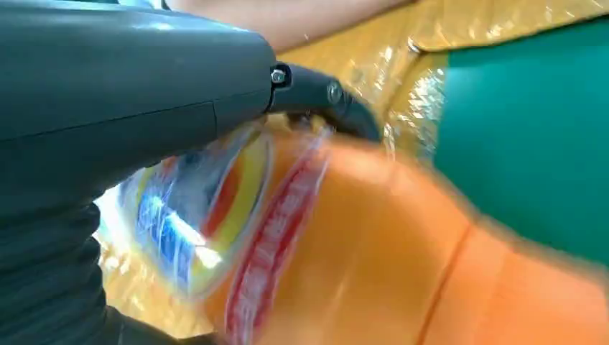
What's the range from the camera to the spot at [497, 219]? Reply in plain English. The spot at [497, 219] sits 13.9 centimeters from the camera.
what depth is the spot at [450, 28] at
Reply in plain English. In this image, the depth of the spot at [450, 28] is roughly 21.6 centimeters.
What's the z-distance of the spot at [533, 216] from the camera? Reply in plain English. The distance from the camera to the spot at [533, 216] is 13.3 centimeters.
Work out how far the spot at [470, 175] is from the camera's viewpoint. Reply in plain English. From the lens, the spot at [470, 175] is about 15.7 centimeters away.
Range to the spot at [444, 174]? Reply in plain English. In this image, the depth of the spot at [444, 174] is roughly 16.4 centimeters.
